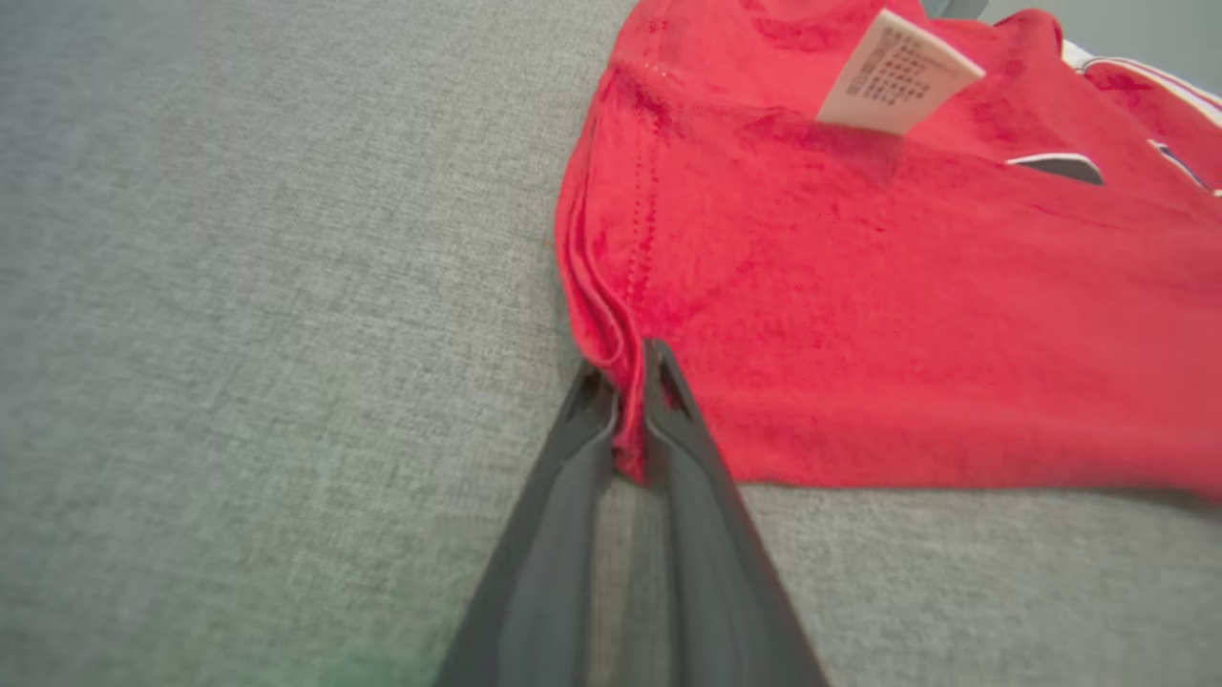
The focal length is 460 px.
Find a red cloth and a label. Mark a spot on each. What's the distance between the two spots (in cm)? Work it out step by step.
Red cloth: at (931, 308), depth ≈ 11.2 cm
Label: at (905, 72), depth ≈ 11.9 cm
Gap in the image plane ≈ 6.2 cm
Depth gap = 11.9 - 11.2 = 0.7 cm
Total distance = √(gap in the image plane² + depth gap²) = √(6.2² + 0.7²) = 6.2 cm
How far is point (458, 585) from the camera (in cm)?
7.2
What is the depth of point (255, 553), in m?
0.070
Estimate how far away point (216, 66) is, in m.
0.129
